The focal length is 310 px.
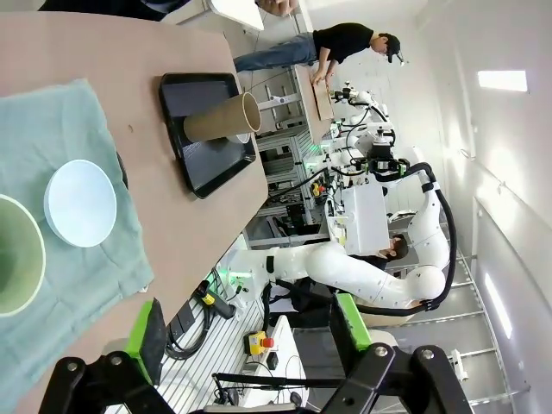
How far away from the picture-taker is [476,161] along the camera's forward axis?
3.326 metres

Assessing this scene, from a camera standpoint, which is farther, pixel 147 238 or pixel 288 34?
pixel 288 34

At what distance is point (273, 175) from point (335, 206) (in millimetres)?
607

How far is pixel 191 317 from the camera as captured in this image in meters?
0.823

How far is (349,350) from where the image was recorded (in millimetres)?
109

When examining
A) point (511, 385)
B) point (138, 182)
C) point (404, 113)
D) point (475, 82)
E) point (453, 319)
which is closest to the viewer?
point (138, 182)

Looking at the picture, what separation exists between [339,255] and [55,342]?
2.602 ft

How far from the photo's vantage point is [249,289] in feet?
3.480

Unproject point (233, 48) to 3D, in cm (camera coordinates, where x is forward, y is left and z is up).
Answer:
(301.4, 38.6, 176.3)

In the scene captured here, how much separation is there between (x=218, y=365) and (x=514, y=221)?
9.967 ft

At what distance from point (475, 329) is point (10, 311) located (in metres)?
4.027

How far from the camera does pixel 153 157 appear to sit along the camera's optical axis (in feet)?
1.891

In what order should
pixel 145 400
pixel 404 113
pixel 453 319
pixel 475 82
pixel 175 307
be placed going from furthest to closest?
pixel 404 113
pixel 453 319
pixel 475 82
pixel 175 307
pixel 145 400

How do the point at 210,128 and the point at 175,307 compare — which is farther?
the point at 210,128

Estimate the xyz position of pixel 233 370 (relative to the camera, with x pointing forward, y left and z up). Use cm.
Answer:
(101.1, 12.8, -55.4)

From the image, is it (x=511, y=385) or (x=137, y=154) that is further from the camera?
(x=511, y=385)

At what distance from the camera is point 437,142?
469.7cm

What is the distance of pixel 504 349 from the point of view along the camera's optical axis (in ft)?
8.047

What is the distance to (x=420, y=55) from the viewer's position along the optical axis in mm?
4210

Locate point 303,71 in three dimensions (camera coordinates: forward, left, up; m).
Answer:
(2.327, -0.270, 1.145)

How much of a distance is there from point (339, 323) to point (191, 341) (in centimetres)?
80.9

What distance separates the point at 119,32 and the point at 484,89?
11.820ft

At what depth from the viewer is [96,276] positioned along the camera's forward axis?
1.322 ft
